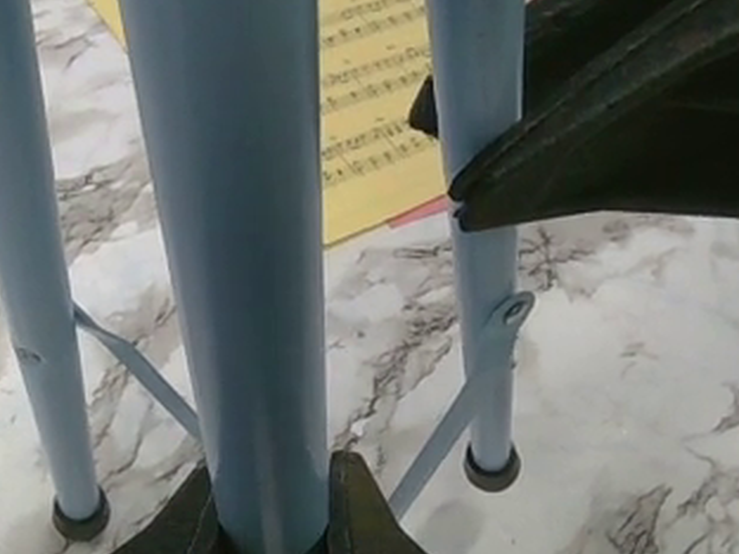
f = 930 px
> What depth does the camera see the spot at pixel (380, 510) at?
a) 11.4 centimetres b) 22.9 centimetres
a
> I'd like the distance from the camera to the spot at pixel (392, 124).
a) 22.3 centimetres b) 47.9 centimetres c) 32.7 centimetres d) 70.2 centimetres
b
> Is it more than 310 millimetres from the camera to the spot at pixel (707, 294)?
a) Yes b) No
a
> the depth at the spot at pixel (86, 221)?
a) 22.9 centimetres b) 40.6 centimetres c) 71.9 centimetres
b
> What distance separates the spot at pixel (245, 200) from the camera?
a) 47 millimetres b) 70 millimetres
b
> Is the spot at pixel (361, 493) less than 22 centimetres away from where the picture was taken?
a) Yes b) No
a
